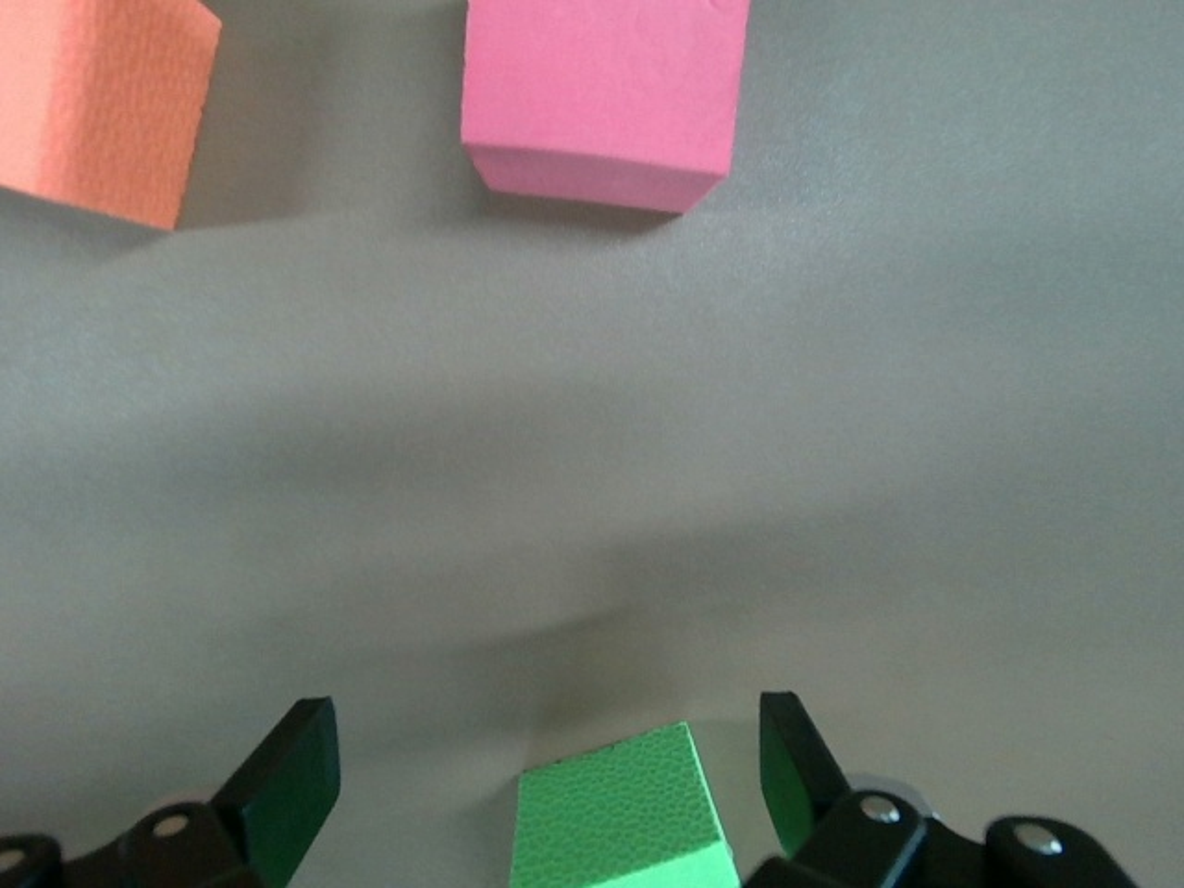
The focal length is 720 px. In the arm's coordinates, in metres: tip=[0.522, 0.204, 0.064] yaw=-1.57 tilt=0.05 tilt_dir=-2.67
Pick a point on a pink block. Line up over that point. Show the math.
Pink block: at (598, 100)
Going straight down, the gripper lands at: (556, 597)
Offset right in the image ≈ 0.013 m
Offset up in the image ≈ 0.134 m
Image right, in the arm's axes = (cos(yaw), sin(yaw)) = (cos(-1.57), sin(-1.57)) = (0.001, -1.000)
Image up, in the arm's axes = (-sin(yaw), cos(yaw)) = (1.000, 0.001)
Move = offset right × image right + offset up × image up = 0.013 × (0.001, -1.000) + 0.134 × (1.000, 0.001) = (0.134, -0.013) m
Goal = tip + move = (0.522, 0.204) + (0.134, -0.013) = (0.656, 0.191) m
Length of the move = √(0.134² + (-0.013)²) = 0.135 m
Lined up already (within 0.02 m)? 0.135 ≥ 0.02, so no
